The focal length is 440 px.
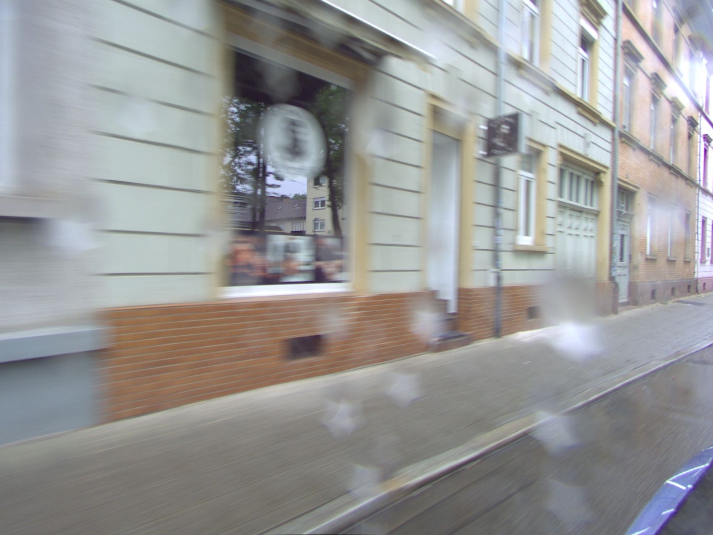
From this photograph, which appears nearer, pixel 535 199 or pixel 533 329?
pixel 533 329

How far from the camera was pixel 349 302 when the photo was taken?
5.16m

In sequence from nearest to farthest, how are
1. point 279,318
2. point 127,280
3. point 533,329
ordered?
point 127,280 < point 279,318 < point 533,329

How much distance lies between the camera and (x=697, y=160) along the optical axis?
19751 mm

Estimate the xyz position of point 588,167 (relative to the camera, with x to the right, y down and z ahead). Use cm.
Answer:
(565, -236, 1121)

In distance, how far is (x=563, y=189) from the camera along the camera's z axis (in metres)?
10.4

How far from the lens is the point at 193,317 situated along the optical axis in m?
3.80

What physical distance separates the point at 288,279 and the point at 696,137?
2187cm

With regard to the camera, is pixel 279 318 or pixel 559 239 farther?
pixel 559 239

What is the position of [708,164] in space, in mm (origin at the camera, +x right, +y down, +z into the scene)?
(16770, -4740, 22337)

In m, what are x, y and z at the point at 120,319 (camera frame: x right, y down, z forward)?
(-1.86, 0.40, 3.36)

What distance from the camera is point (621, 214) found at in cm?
1322

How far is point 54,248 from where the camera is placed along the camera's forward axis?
3081mm

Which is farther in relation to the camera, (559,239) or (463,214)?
(559,239)

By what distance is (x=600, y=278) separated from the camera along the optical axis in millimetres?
11919

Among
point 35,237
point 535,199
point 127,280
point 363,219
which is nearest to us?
point 35,237

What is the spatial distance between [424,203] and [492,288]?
1767 mm

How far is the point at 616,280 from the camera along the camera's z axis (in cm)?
1220

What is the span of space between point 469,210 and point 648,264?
10596mm

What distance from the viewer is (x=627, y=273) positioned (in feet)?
45.7

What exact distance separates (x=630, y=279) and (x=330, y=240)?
12362mm

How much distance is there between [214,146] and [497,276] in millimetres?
5322

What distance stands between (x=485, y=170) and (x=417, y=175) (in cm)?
186
